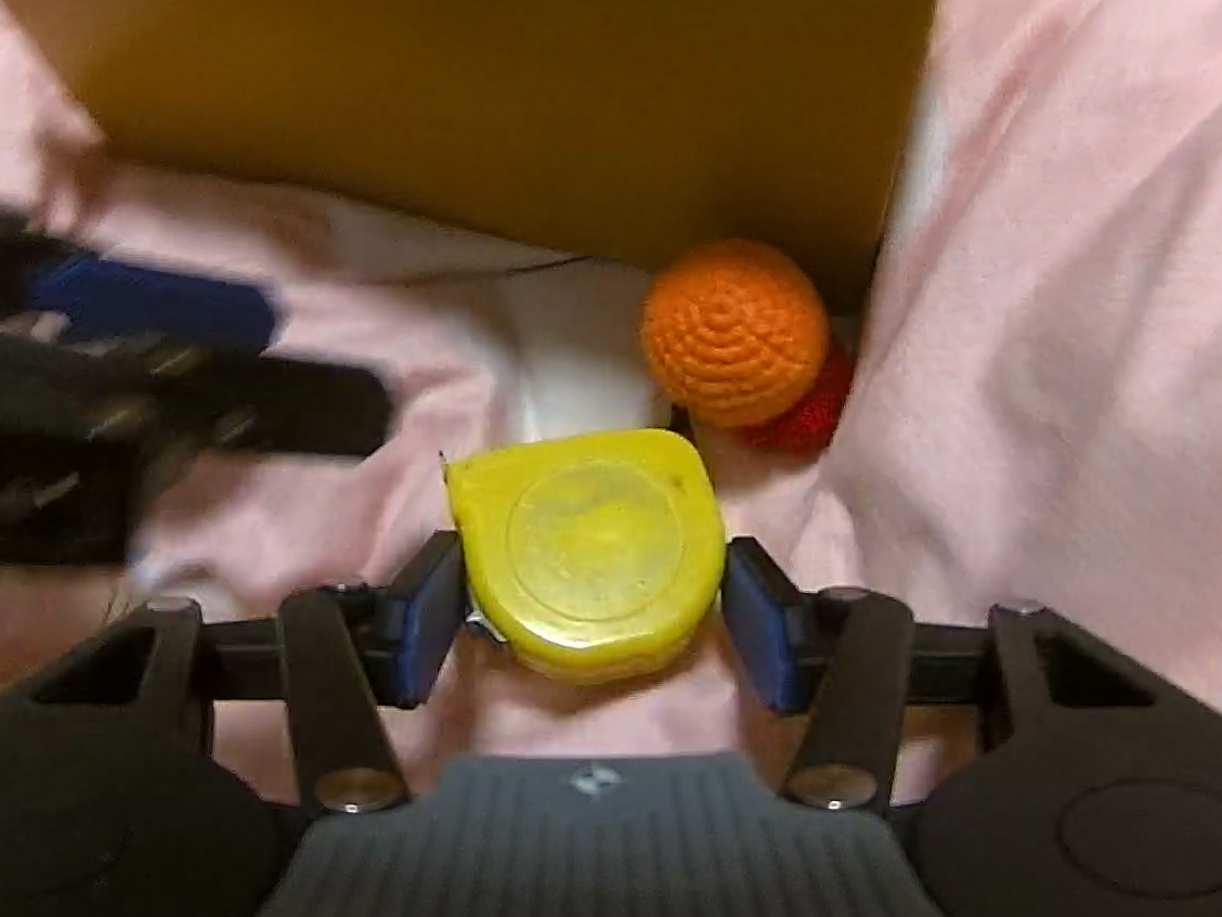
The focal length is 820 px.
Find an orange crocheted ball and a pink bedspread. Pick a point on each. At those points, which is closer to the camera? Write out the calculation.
Orange crocheted ball: at (737, 332), depth ≈ 17.3 cm
Pink bedspread: at (1154, 175), depth ≈ 13.7 cm
Depths: 13.7 < 17.3
Closer to the camera: pink bedspread
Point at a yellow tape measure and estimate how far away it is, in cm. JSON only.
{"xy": [596, 549], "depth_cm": 13.7}
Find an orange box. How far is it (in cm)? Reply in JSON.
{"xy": [504, 66], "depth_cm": 17.0}
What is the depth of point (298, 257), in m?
0.24
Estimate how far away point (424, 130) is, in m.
0.20
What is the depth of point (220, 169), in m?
0.26
